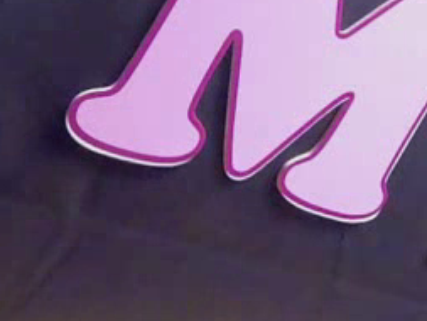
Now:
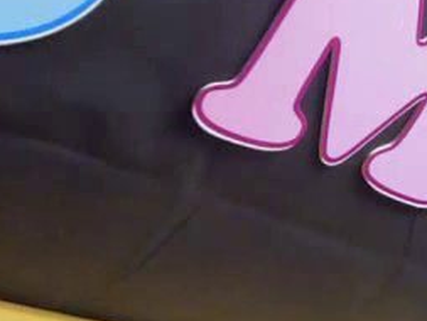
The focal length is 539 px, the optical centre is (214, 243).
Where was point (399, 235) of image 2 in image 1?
[325, 252]
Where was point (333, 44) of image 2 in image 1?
[233, 39]
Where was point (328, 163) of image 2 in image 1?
[235, 177]
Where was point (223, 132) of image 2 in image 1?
[104, 147]
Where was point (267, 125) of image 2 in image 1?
[157, 137]
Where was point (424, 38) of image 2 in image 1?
[345, 29]
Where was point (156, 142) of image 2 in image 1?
[28, 161]
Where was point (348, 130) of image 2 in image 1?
[257, 139]
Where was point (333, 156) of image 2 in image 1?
[240, 169]
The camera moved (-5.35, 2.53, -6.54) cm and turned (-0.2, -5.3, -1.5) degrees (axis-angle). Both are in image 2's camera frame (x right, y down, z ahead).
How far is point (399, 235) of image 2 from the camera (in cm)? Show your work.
Same point in image 1: (325, 252)
Lens distortion: too large to triangulate
Depth ≈ 65.0 cm
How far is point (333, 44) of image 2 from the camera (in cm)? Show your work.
Same point in image 1: (233, 39)
Lens distortion: too large to triangulate
Depth ≈ 45.8 cm
